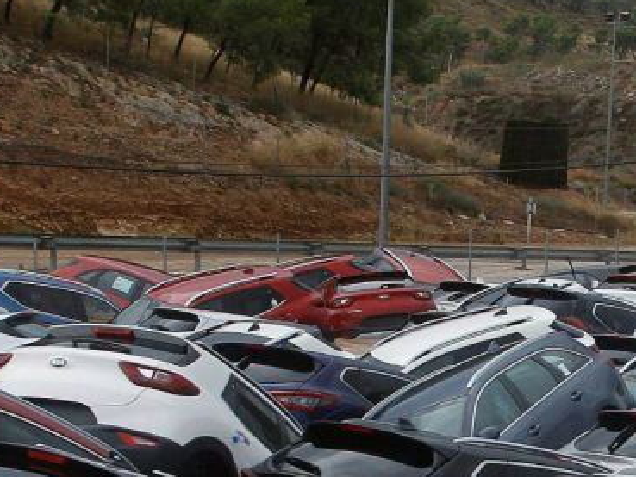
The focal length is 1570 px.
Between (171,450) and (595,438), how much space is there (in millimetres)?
3583

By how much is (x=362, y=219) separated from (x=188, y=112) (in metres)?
8.99

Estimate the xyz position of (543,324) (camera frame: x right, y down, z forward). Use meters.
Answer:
(2.28, 0.87, 15.88)

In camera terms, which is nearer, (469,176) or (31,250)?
(31,250)

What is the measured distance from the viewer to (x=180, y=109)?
56787mm

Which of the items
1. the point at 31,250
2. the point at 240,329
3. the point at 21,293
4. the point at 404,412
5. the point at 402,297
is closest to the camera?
the point at 404,412

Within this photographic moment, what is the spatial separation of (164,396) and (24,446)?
3379 millimetres

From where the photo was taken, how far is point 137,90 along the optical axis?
2228 inches

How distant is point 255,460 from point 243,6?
53703 mm

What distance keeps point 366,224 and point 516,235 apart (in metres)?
6.56

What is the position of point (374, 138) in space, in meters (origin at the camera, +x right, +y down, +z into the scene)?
(2.32, -4.08, 64.33)

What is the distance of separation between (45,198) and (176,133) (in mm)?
10244

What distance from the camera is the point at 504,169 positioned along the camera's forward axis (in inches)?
2368

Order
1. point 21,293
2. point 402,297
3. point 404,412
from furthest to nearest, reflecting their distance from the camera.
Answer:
1. point 402,297
2. point 21,293
3. point 404,412

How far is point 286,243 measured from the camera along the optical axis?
40.4m

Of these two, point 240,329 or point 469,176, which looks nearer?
point 240,329

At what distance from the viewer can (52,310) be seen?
19.9 meters

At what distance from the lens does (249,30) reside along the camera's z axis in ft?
208

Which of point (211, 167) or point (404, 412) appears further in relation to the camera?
point (211, 167)

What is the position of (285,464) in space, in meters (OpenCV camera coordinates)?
(-0.20, 1.34, 9.37)

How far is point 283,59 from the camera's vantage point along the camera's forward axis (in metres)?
66.3

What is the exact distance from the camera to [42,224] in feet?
142

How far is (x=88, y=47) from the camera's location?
5939 cm
